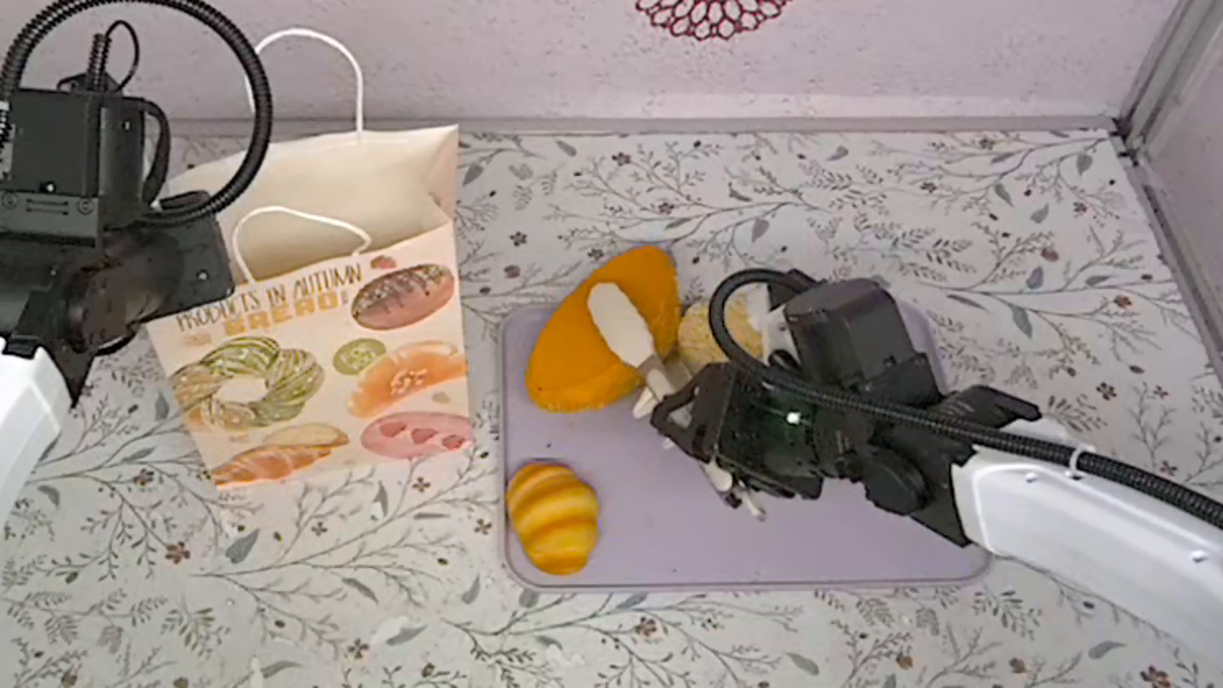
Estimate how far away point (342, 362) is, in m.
0.88
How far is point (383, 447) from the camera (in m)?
0.98
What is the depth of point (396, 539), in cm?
95.8
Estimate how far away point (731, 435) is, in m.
0.80
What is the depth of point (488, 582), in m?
0.93
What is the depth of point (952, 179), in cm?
119.9
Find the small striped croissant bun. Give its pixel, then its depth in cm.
(554, 508), 92.9 cm
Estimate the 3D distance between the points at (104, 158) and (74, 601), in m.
0.47
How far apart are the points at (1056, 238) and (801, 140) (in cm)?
25.6
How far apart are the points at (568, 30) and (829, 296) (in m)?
0.56
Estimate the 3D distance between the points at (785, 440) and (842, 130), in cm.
54.9
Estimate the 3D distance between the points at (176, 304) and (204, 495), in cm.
32.1
